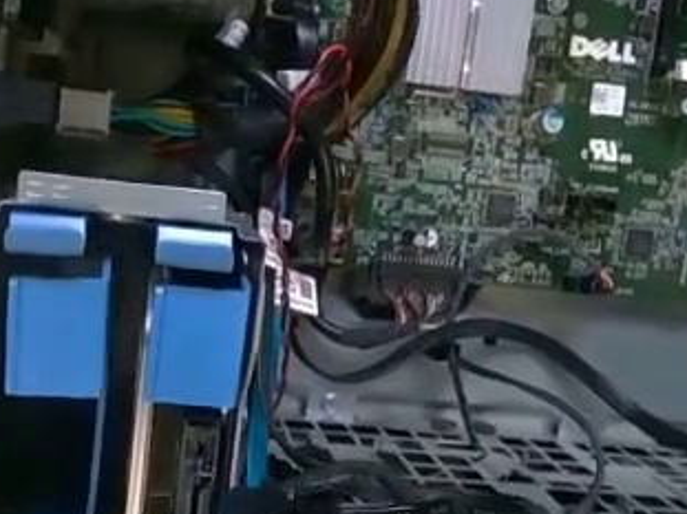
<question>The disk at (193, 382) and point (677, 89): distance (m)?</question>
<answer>roughly 0.246 m</answer>
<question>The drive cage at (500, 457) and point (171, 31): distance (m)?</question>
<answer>roughly 0.196 m</answer>
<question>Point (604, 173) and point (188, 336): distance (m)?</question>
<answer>roughly 0.217 m</answer>
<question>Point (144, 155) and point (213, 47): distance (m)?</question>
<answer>roughly 0.039 m</answer>
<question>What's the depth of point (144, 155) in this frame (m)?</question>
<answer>roughly 0.260 m</answer>
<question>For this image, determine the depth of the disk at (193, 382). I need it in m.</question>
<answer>roughly 0.187 m</answer>
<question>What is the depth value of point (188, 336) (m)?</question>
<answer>roughly 0.185 m</answer>
